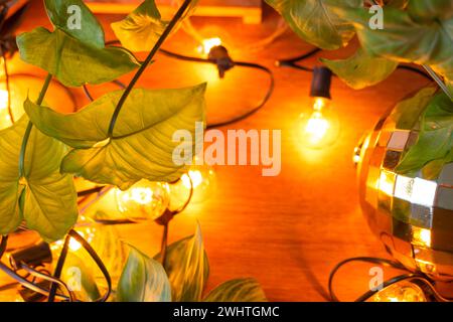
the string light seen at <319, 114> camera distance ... 873 millimetres
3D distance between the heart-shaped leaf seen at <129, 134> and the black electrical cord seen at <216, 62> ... 284 millimetres
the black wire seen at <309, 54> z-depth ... 905 millimetres
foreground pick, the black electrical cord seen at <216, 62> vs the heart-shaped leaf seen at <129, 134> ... the heart-shaped leaf
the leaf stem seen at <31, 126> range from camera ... 633 millimetres
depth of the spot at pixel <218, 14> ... 921 millimetres
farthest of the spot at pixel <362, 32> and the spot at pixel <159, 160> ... the spot at pixel <159, 160>
